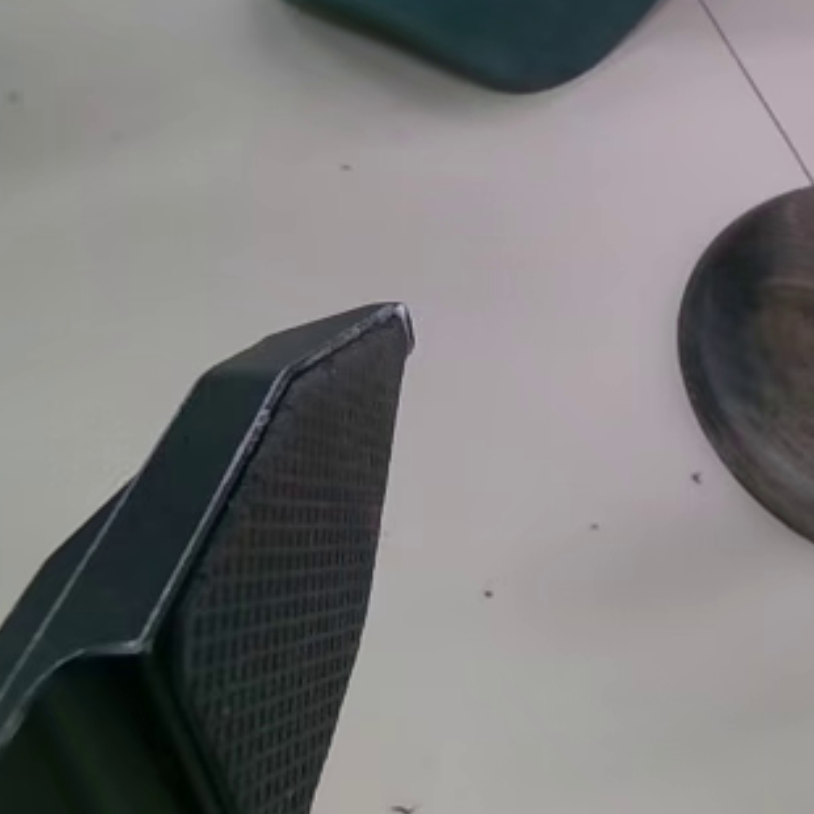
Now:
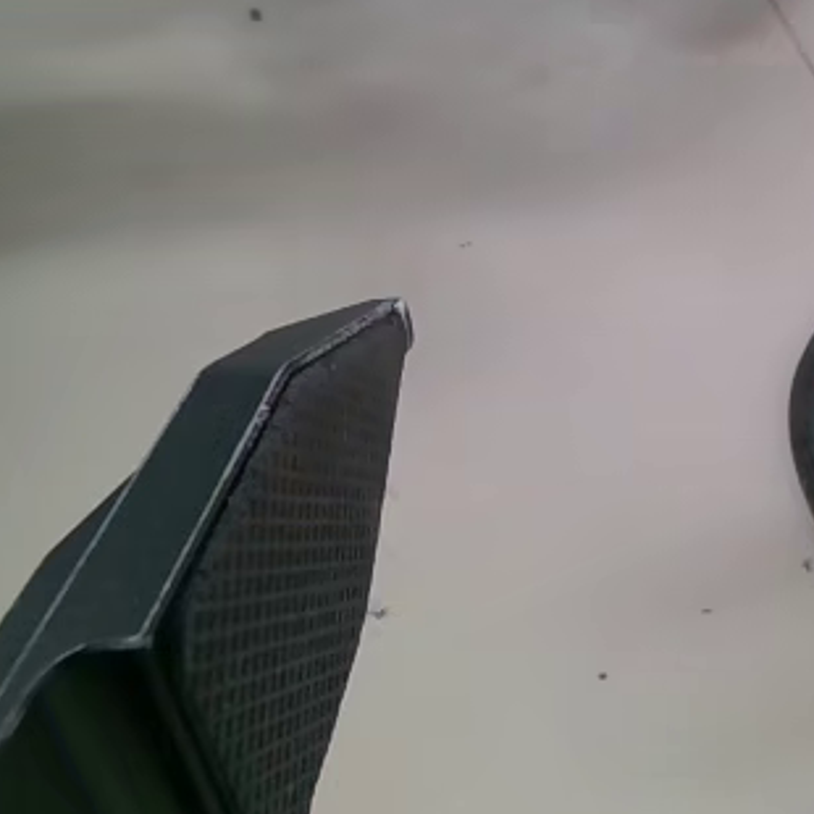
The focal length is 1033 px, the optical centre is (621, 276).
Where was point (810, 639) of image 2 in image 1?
[698, 548]
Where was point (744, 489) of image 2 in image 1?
[631, 405]
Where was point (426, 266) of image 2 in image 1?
[300, 193]
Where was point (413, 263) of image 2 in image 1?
[286, 190]
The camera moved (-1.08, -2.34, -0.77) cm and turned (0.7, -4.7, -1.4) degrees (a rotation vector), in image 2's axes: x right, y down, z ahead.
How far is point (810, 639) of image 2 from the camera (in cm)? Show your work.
Match in image 1: (698, 548)
Lens distortion: small
Corrected for the turn = (698, 548) rotated by (-0.7, 4.7, 1.4) degrees = (777, 567)
Disparity in y = 567 - 639 = -72 px
Pixels from centre = 567 - 276 = 291 px
Depth = (focal length * move down - pixels from centre * move ahead) / disparity = (1033 * (-2.34) - 291 * (-0.77)) / (-72) = (-2417.22 - (-224.07)) / (-72) = -2193.15 / (-72) = 30.5 cm
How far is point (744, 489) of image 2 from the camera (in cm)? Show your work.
Match in image 1: (631, 405)
Lens distortion: small
Corrected for the turn = (631, 405) rotated by (-0.7, 4.7, 1.4) degrees = (713, 420)
Disparity in y = 420 - 489 = -69 px
Pixels from centre = 420 - 276 = 144 px
Depth = (focal length * move down - pixels from centre * move ahead) / disparity = (1033 * (-2.34) - 144 * (-0.77)) / (-69) = (-2417.22 - (-110.88)) / (-69) = -2306.34 / (-69) = 33.4 cm
